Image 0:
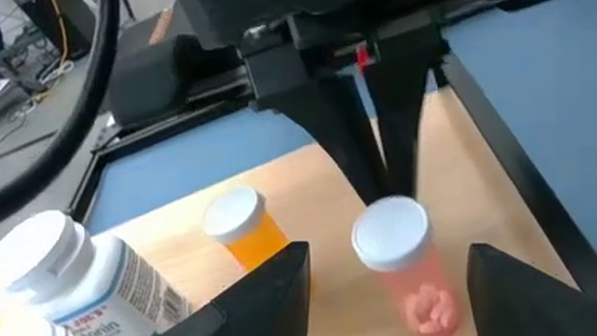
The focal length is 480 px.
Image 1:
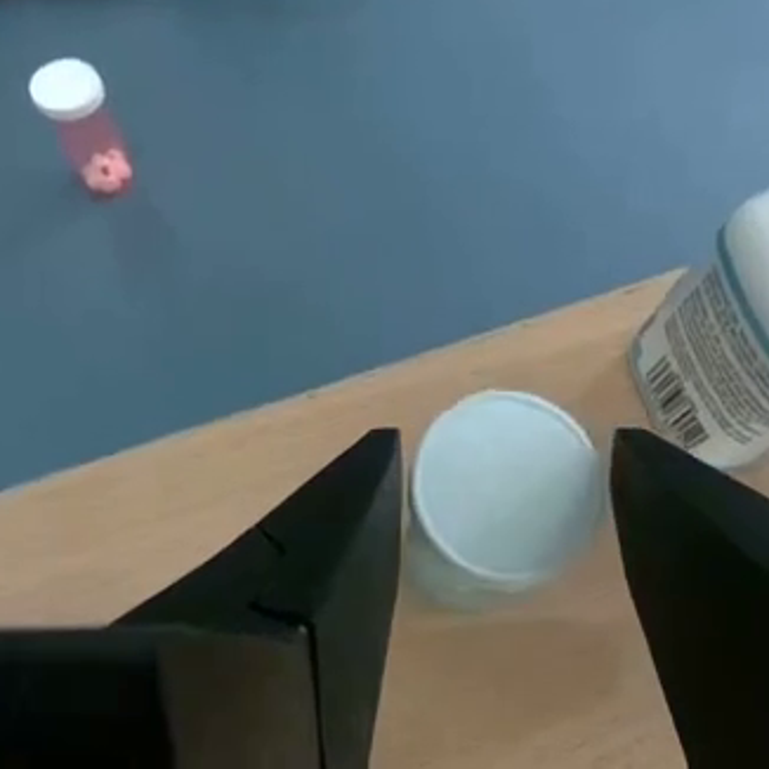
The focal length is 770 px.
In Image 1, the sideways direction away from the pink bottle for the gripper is right.
